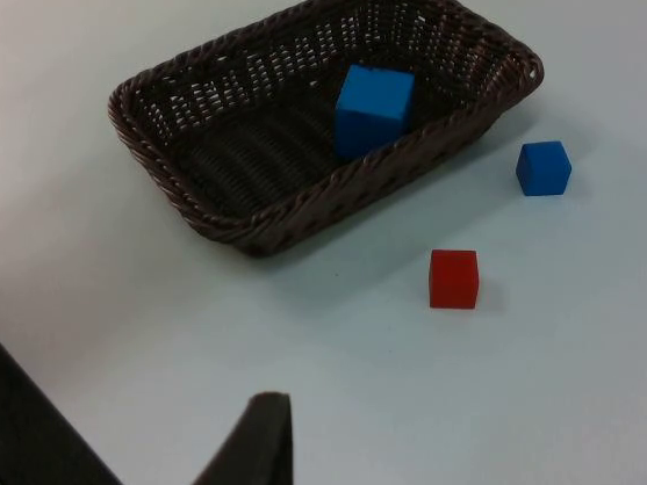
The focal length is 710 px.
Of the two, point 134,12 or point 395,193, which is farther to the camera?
point 134,12

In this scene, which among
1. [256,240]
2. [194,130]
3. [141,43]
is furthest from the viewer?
[141,43]

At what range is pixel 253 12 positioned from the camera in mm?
724

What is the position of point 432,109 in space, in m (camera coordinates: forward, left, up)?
(0.599, -0.092, 0.112)

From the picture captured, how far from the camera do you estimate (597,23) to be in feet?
2.246

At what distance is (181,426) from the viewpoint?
42.3 centimetres

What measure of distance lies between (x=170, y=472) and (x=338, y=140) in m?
0.269

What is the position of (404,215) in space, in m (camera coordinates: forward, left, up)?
(0.530, -0.061, 0.021)

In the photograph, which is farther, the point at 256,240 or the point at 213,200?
the point at 213,200

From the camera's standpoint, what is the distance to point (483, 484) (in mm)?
393

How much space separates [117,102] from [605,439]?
395mm

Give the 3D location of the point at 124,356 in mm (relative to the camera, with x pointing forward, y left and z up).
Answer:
(457, 128, -74)

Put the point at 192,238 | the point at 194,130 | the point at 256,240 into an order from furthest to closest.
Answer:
the point at 194,130 > the point at 192,238 > the point at 256,240

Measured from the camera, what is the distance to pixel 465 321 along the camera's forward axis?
0.465 meters

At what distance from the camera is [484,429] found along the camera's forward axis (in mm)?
414

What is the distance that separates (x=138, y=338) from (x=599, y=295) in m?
0.307

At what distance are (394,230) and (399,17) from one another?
0.219 meters

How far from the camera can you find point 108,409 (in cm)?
43.3

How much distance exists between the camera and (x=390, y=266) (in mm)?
498

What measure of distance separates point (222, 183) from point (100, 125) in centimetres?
14.3

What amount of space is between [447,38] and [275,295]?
0.271m

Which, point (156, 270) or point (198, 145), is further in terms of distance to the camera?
point (198, 145)

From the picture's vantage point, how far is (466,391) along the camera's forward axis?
0.431 m
